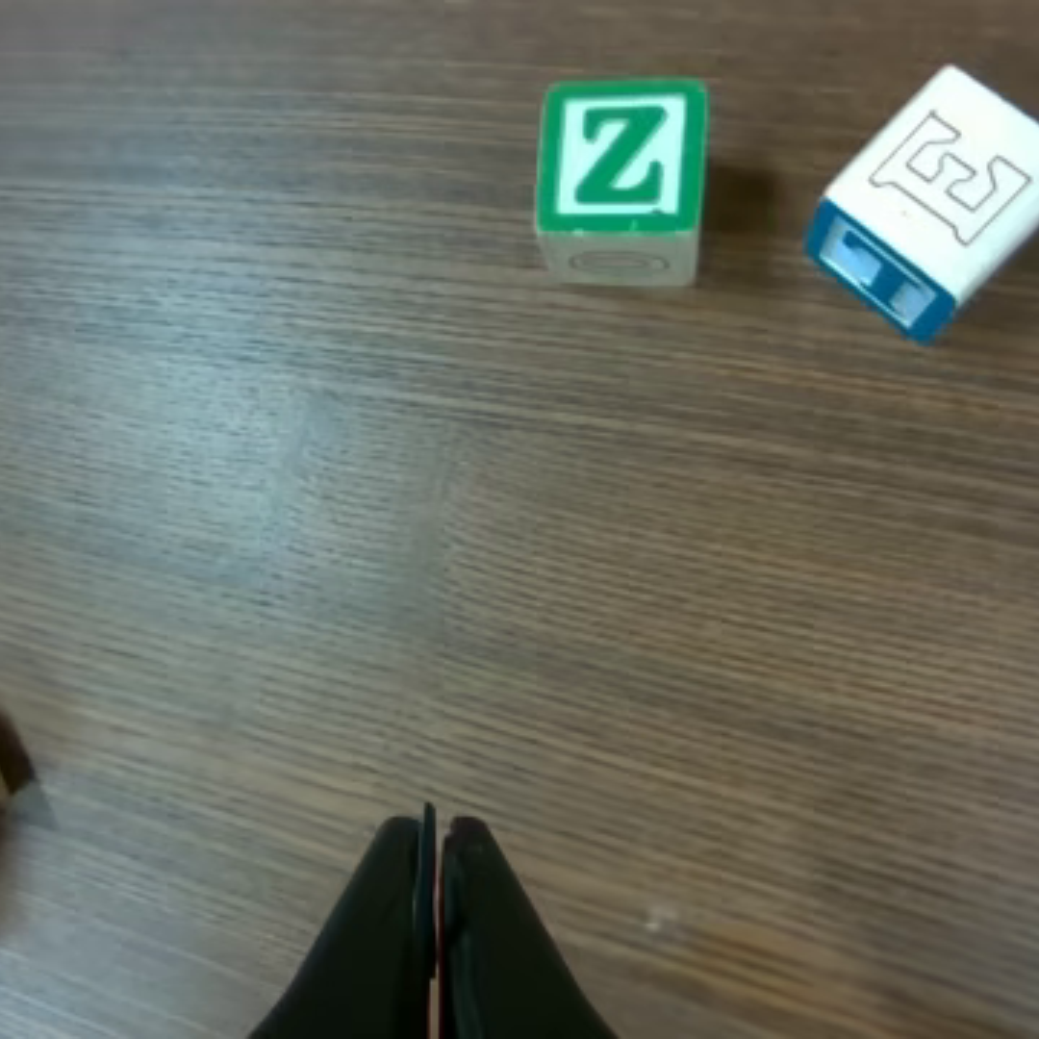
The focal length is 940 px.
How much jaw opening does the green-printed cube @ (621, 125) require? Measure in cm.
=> roughly 3.0 cm
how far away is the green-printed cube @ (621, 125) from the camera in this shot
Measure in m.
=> roughly 0.175 m
